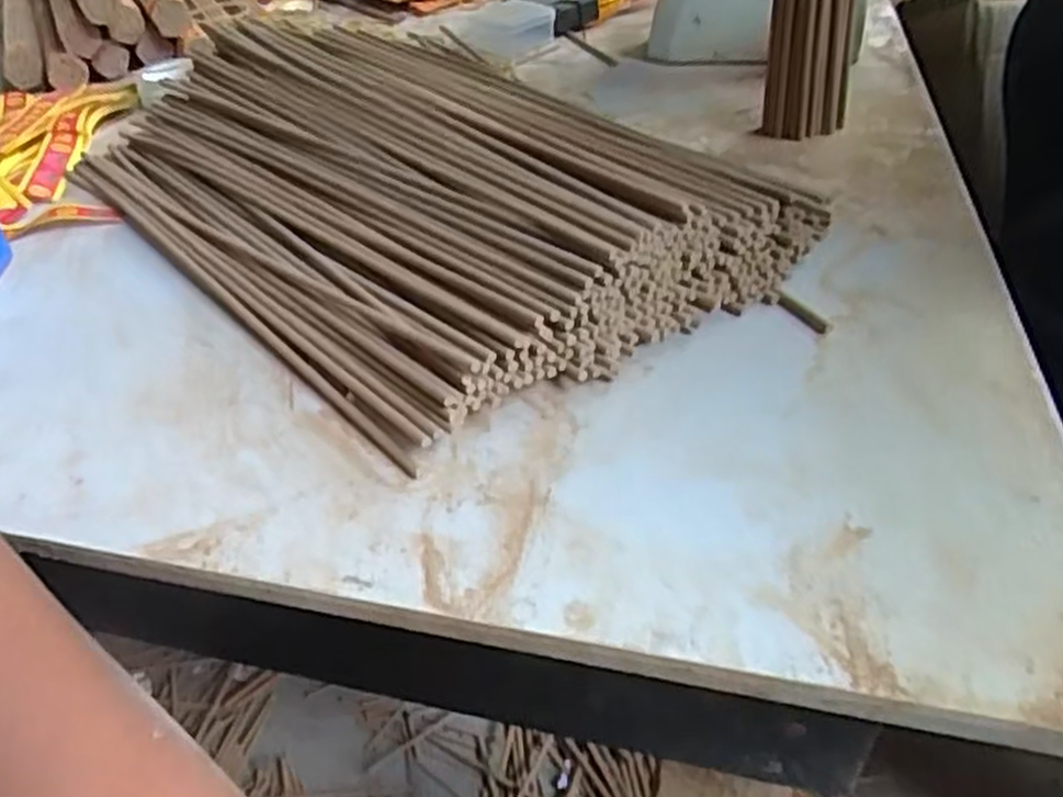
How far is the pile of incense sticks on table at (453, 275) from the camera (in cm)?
37.7
